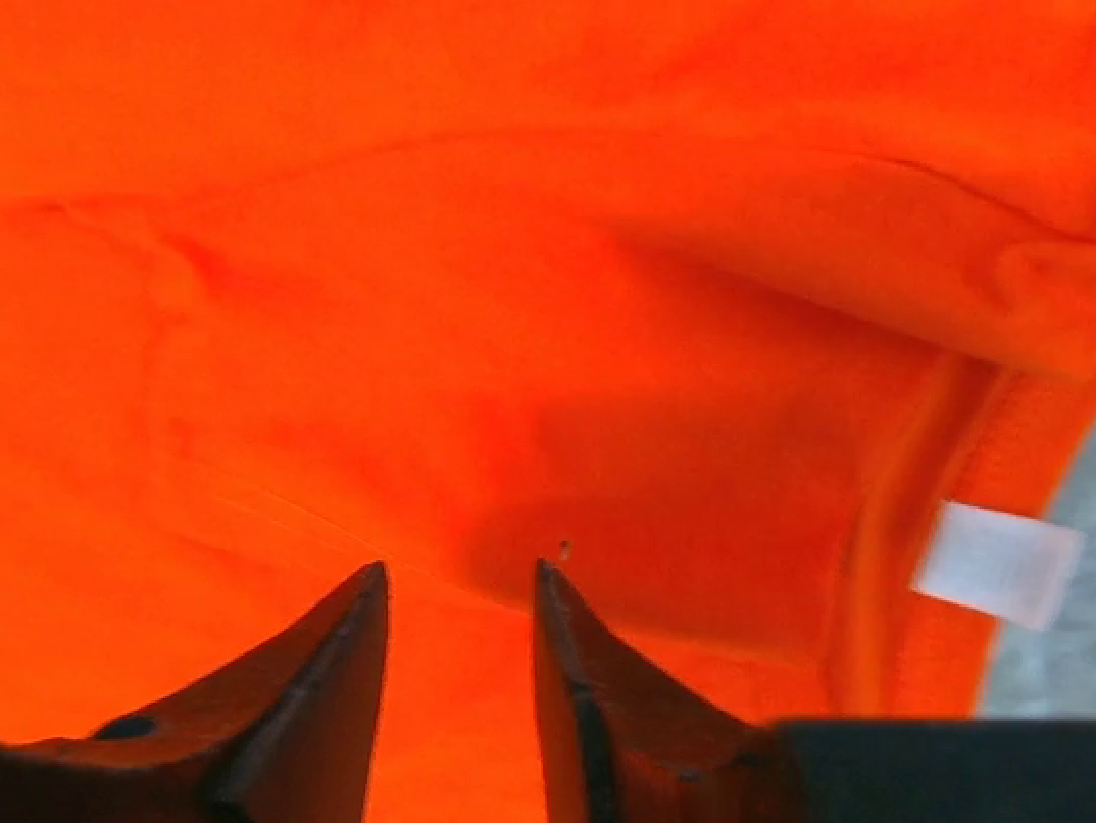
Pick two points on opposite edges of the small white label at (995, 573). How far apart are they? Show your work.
True size ≈ 2.5 cm
Opposite edges: (984, 611), (1014, 516)
Apparent size = sqrt((1014 - 984)^2 + (611 - 516)^2) = 100 px
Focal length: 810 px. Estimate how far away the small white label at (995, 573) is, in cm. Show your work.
Depth = focal length * true size / apparent size = 810 * 2.5 / 100 = 20.2 cm
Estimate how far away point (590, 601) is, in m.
0.20
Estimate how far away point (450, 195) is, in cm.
17.3
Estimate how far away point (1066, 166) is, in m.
0.17
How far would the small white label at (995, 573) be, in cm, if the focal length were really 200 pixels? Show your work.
Depth = focal length * true size / apparent size = 200 * 2.5 / 100 = 5.0 cm
